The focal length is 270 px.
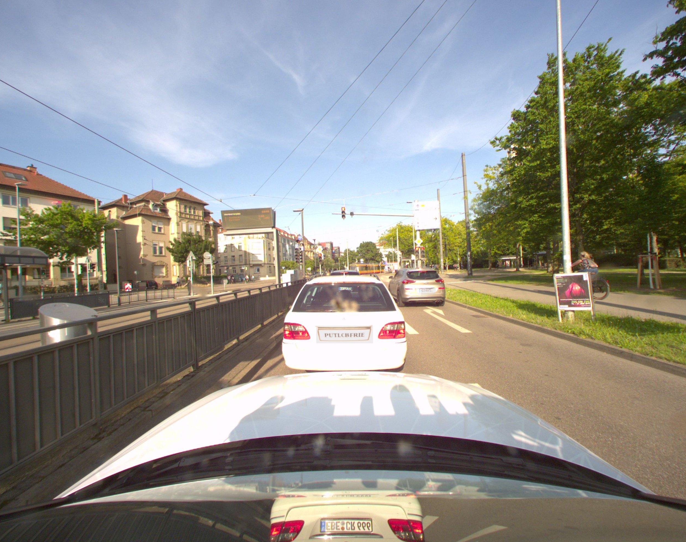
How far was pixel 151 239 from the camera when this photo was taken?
4549 centimetres

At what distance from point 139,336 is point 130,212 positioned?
2168 inches

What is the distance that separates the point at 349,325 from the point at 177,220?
177 ft

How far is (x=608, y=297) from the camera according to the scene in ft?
28.6

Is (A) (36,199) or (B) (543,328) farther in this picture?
(A) (36,199)

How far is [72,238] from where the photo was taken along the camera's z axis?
28471 mm

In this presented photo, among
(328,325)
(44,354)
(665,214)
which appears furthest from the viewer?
(665,214)

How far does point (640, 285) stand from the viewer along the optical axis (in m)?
12.2

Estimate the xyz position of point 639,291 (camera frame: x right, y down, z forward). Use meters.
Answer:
(11.35, 0.76, 10.11)

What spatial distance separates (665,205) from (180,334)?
16528 mm

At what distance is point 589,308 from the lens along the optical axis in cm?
711

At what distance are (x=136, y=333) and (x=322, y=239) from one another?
2070cm

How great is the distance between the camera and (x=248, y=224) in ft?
28.5

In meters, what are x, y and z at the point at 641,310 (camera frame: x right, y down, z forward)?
(7.77, 1.02, 6.88)

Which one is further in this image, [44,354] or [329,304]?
[44,354]

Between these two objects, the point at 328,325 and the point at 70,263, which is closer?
the point at 328,325

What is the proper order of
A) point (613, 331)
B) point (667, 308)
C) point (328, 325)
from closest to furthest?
point (328, 325) < point (613, 331) < point (667, 308)

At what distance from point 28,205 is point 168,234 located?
55.1 feet

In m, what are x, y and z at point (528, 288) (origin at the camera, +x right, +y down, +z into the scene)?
(9.56, 0.89, 13.68)

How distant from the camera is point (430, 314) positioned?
921cm

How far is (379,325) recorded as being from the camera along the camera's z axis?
11.2 ft

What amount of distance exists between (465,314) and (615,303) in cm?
429

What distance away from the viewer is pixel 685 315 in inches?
238
